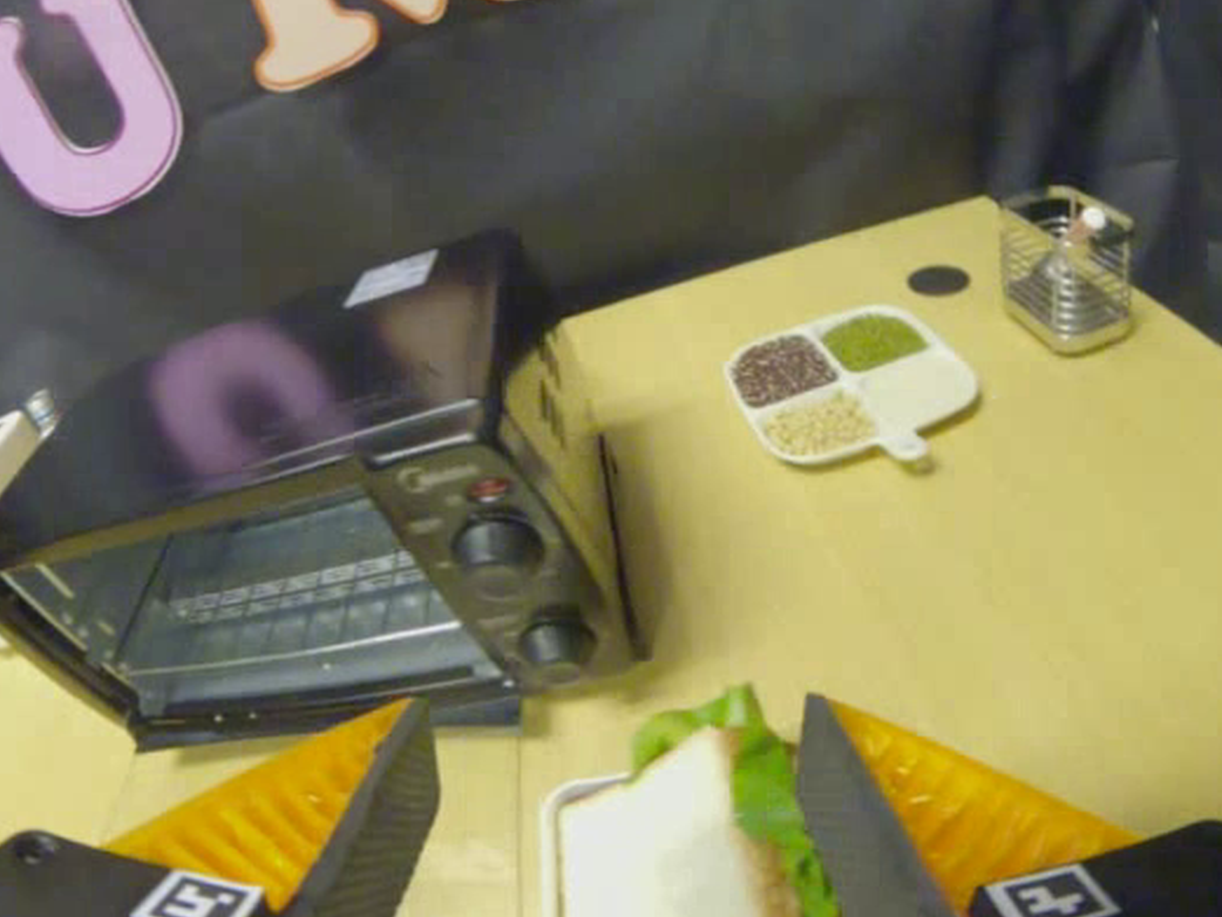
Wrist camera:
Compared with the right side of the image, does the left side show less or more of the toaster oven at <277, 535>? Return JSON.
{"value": "more"}
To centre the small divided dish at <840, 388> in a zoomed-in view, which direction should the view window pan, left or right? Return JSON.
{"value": "right"}
